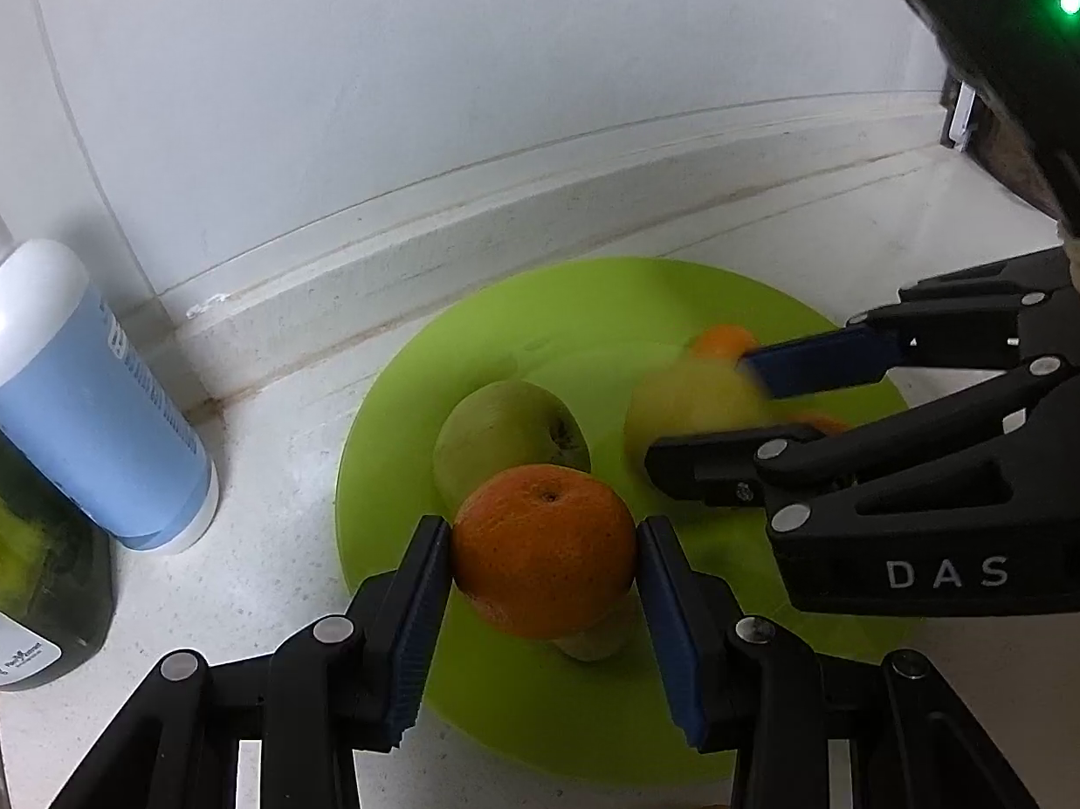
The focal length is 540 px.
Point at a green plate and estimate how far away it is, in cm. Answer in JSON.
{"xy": [575, 330], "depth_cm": 23.6}
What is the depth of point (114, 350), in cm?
13.4
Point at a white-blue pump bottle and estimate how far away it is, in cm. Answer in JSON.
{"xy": [134, 440], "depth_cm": 14.5}
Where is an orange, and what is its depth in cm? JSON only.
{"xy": [541, 538], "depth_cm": 10.4}
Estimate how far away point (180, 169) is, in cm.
17.1
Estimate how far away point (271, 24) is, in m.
0.15
